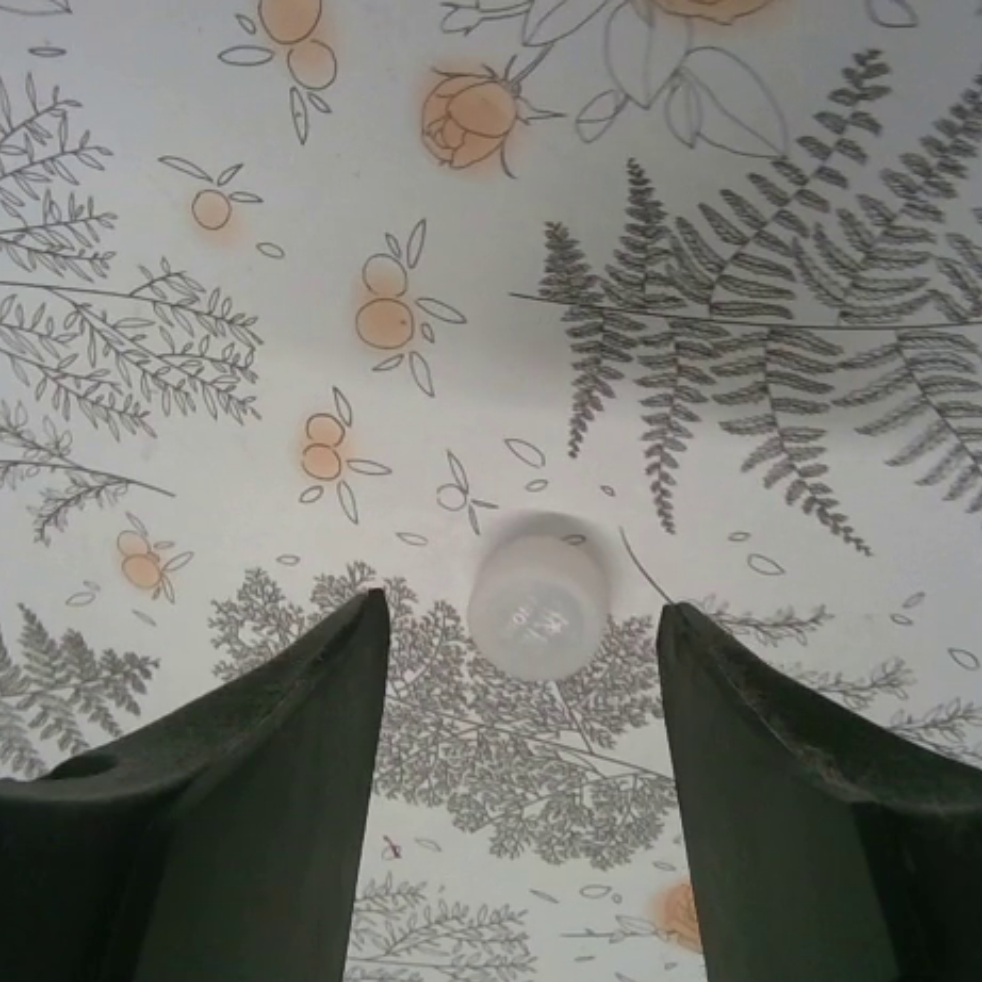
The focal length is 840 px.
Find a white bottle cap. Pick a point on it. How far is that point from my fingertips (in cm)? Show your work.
Where the fingertips would meet: at (522, 615), depth ≈ 14.9 cm
White bottle cap: at (542, 610), depth ≈ 18.9 cm
Forward = object depth − fingertip depth = 18.9 − 14.9 = 4.0 cm
Right of the fingertips ≈ 0.4 cm
Down from the fingertips ≈ 0.4 cm
Total distance = √(forward² + right² + down²) = √(4.0² + 0.4² + 0.4²) = 4.0 cm
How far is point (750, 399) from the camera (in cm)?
17.5
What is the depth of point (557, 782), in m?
0.22
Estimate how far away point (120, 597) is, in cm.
21.9
